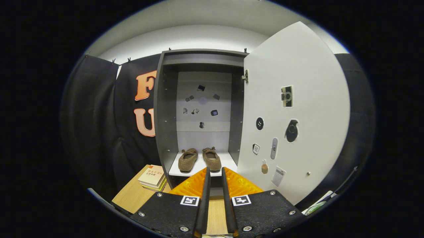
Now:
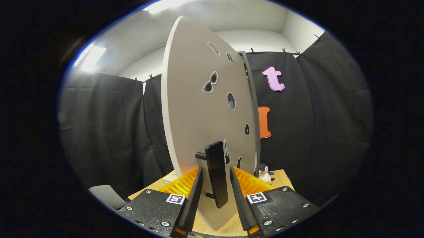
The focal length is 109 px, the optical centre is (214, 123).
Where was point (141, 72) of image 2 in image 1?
[121, 55]
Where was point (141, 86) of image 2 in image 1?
[115, 70]
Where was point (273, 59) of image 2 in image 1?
hidden
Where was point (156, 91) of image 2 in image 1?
[131, 76]
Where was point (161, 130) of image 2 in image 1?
[130, 121]
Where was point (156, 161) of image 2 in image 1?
[126, 156]
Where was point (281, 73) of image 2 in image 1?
hidden
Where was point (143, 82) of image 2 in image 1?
[119, 66]
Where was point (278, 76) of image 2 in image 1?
hidden
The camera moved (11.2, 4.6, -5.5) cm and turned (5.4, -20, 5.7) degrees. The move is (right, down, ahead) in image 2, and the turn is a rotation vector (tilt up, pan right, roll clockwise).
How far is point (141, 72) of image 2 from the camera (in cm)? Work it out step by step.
In image 1: (121, 55)
Lens distortion: too large to triangulate
Depth ≈ 139.0 cm
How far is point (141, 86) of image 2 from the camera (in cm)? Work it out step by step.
In image 1: (115, 70)
Lens distortion: too large to triangulate
Depth ≈ 117.3 cm
